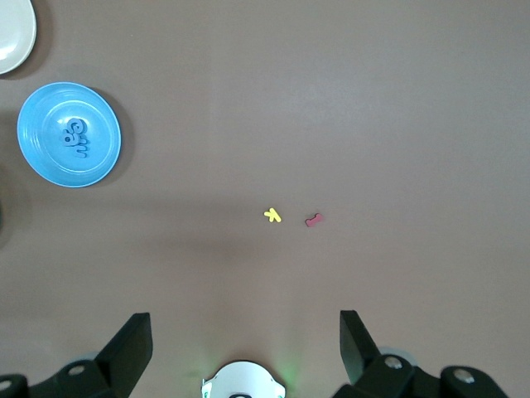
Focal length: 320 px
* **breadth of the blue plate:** 7.7 inches.
